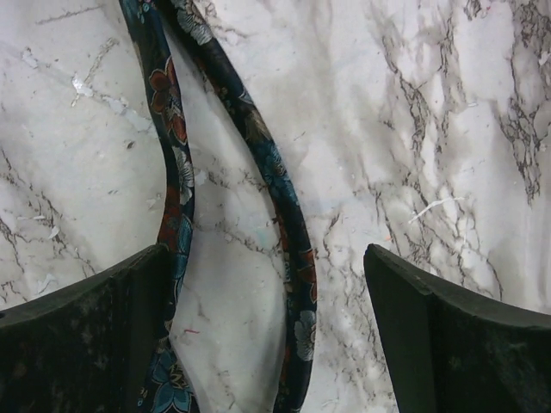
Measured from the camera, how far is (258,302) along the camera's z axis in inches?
7.55

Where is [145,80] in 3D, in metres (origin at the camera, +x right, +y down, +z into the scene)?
(-0.062, -0.060, 0.155)

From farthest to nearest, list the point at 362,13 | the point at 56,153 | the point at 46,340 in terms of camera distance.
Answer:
1. the point at 362,13
2. the point at 56,153
3. the point at 46,340

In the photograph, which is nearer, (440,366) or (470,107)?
(440,366)

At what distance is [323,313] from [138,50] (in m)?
0.173

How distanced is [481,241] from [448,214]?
32 mm

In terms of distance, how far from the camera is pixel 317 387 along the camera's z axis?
0.673 ft

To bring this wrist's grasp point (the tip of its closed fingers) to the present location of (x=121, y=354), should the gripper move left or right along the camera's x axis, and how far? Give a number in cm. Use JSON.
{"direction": "left", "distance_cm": 4.3}

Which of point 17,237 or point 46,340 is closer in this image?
point 46,340

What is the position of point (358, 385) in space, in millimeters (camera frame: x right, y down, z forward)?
(51, 111, 210)

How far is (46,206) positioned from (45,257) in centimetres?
2.6

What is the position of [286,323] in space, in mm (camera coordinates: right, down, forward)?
(5, 66, 195)

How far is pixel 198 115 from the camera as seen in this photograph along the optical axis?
6.85 inches

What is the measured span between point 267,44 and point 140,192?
10.2 centimetres

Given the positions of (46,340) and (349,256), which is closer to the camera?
(46,340)

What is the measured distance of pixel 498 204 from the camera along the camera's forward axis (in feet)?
0.704

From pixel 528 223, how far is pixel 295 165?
163mm

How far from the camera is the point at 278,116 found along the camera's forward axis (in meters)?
0.182

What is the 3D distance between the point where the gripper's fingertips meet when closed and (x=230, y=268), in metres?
0.045

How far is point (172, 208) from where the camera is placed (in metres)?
0.157

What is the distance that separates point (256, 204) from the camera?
18.5cm

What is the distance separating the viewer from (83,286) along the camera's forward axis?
9.6 cm

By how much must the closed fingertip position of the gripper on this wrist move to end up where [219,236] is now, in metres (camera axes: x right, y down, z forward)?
(-0.026, -0.005, 0.034)

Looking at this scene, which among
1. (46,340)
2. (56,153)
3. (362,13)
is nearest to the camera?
(46,340)

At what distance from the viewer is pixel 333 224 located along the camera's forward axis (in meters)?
0.195

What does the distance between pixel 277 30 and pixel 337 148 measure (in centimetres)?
7.0

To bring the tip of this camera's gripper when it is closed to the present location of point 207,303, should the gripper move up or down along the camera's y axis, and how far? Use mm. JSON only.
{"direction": "down", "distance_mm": 33}
